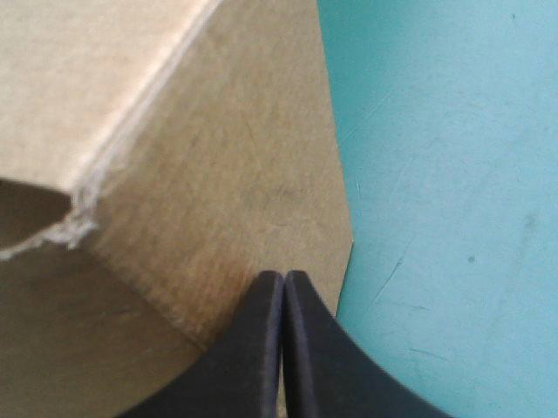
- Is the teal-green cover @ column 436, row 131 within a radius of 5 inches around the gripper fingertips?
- no
